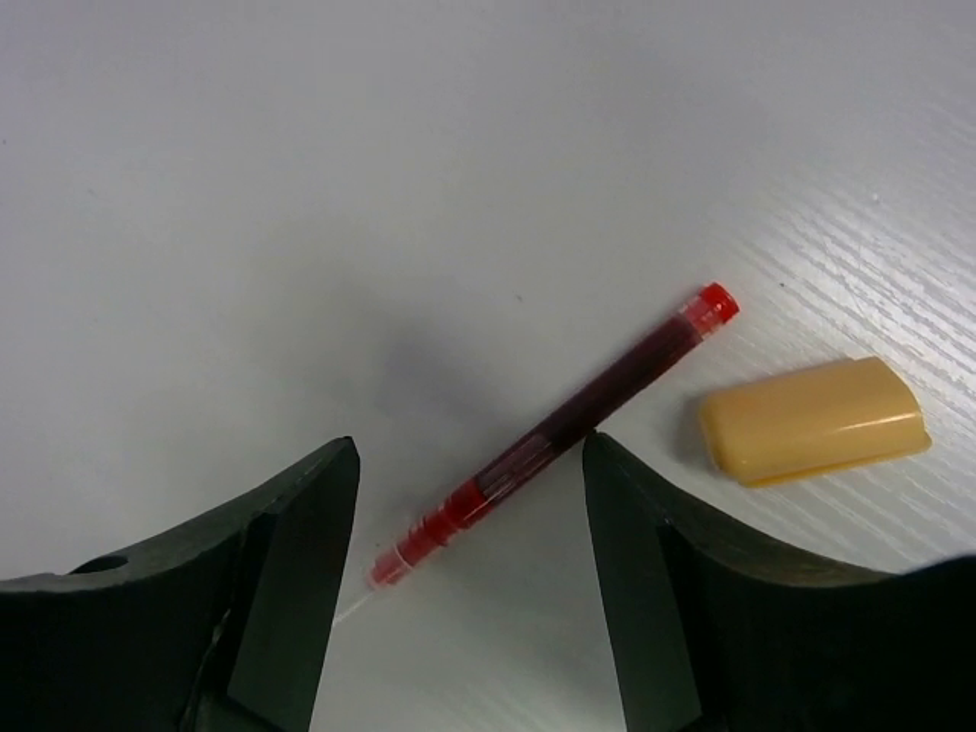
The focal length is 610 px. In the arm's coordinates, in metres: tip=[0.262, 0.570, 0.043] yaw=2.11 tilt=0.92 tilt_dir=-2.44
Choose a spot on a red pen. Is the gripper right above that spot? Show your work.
Red pen: pixel (557, 435)
Spot straight below the gripper: (474, 446)
Offset right in the image ≈ 0.022 m
Offset up in the image ≈ 0.003 m
Image right, in the arm's axes = (cos(yaw), sin(yaw)) = (cos(2.11), sin(2.11)) = (-0.513, 0.858)
Image up, in the arm's axes = (-sin(yaw), cos(yaw)) = (-0.858, -0.513)
Move = offset right · image right + offset up · image up = 0.022 · (-0.513, 0.858) + 0.003 · (-0.858, -0.513) = (-0.014, 0.017) m
New position = tip + move = (0.262, 0.570) + (-0.014, 0.017) = (0.248, 0.587) m
Distance to move = √((-0.014)² + 0.017²) = 0.022 m
Lined up (within 0.02 m)? 0.022 ≥ 0.02, so no
